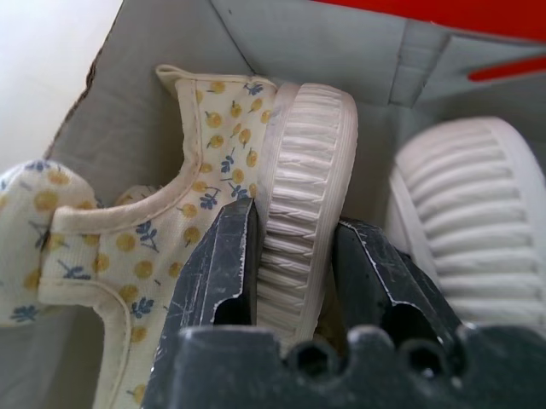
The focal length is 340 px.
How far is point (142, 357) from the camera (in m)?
0.097
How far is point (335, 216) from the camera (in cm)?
9.1
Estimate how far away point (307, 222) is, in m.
0.090
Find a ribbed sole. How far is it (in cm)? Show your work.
Position in the image: (310, 144)
Edges: (257, 206), (336, 223)
Apparent size = sqrt((336 - 257)**2 + (223 - 206)**2) = 81 px
True size ~ 2.2 cm
Distance from the camera = focal length * true size / apparent size = 340 * 2.2 / 81 = 9.2 cm
